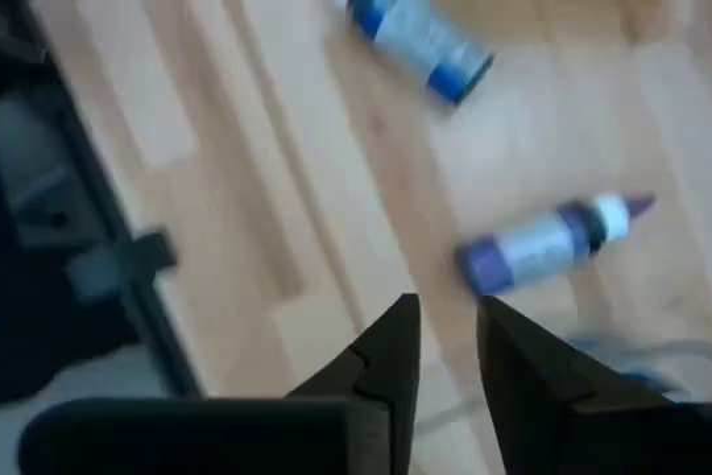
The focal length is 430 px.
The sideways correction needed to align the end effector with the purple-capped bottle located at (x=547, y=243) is 6.4 centimeters to the right.
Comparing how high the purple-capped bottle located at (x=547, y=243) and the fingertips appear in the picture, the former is higher.
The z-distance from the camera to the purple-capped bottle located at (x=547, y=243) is 23.1 centimeters.
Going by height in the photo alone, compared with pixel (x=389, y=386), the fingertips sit higher.
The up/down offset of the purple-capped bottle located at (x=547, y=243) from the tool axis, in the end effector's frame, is 2.8 centimeters down.
